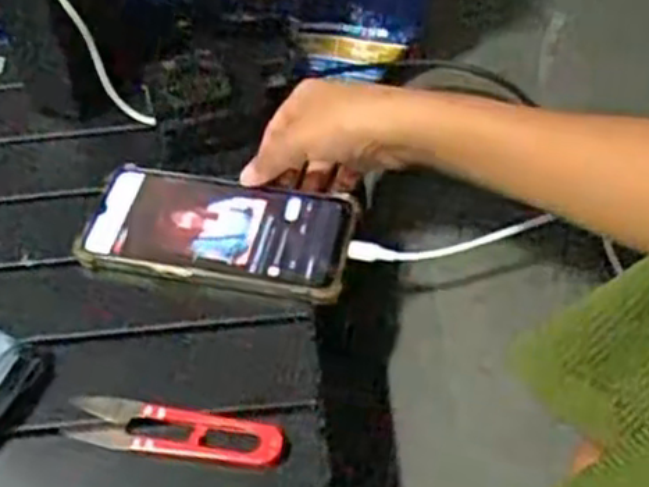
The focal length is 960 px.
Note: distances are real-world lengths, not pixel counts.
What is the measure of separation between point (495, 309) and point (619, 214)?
142 mm

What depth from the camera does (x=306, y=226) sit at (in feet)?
1.948

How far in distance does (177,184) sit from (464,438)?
238 millimetres

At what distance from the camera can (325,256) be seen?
582mm

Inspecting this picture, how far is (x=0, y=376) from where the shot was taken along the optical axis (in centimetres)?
50.9

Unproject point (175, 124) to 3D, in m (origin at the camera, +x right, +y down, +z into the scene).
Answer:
(-0.099, -0.079, 0.630)

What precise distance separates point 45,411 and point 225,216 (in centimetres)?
15.9

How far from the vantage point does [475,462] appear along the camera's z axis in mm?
566

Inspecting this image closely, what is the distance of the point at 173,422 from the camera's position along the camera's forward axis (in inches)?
20.43

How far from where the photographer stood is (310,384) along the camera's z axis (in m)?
0.535

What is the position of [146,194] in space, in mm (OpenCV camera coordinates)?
(-116, -32, 619)

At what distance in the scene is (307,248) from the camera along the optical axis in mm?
585

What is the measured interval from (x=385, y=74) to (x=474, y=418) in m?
0.267

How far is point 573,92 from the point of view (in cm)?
78.9

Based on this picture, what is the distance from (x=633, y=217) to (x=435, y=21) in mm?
334

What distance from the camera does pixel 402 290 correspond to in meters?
0.625

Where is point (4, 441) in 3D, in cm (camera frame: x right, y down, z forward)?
(-17.3, 10.6, 51.8)
